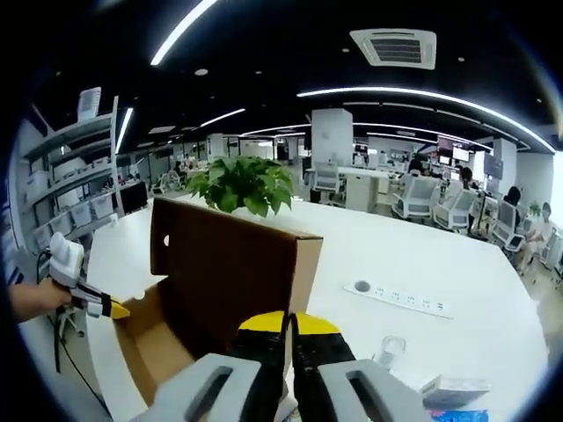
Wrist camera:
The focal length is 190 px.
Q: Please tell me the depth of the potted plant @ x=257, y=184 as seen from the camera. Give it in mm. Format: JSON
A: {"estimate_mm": 582}
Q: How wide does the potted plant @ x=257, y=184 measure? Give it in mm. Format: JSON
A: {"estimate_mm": 163}
